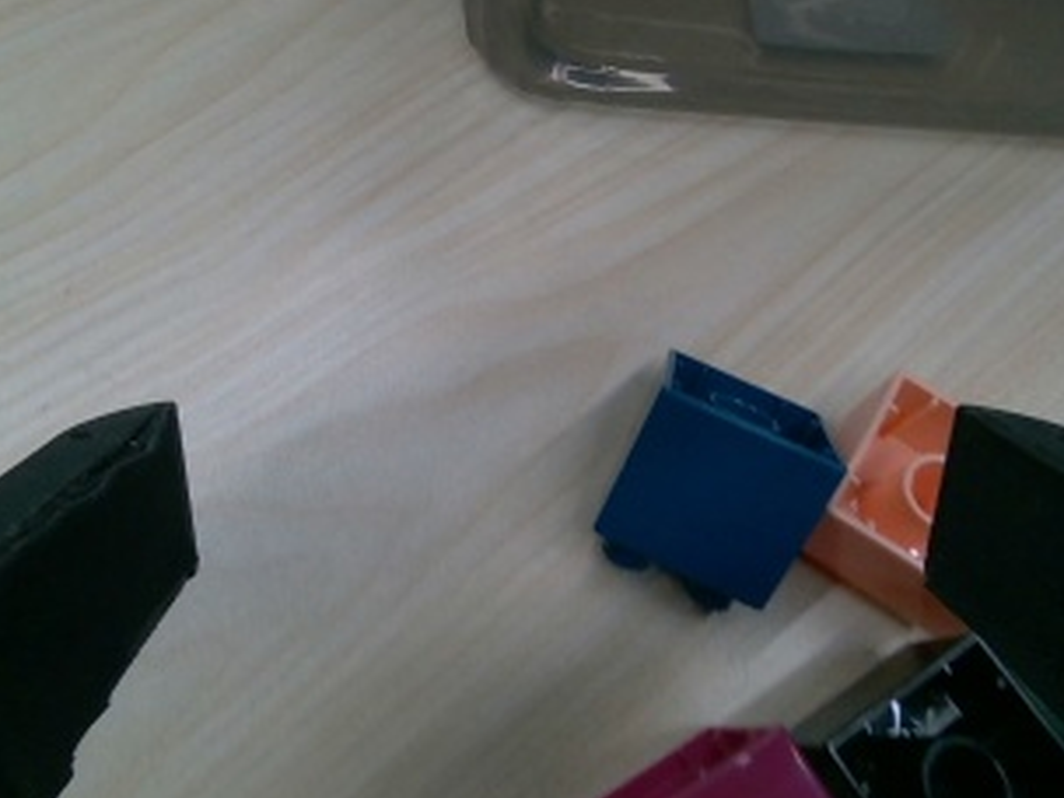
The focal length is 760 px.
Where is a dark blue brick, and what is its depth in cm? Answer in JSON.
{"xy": [719, 484], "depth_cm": 12.6}
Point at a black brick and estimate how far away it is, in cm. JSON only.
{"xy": [939, 761], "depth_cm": 11.1}
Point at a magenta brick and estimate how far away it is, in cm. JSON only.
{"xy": [712, 771], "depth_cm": 10.3}
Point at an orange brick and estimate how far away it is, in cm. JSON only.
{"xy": [890, 505], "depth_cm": 12.7}
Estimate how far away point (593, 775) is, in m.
0.128
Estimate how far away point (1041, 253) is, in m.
0.174
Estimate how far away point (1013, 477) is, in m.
0.071
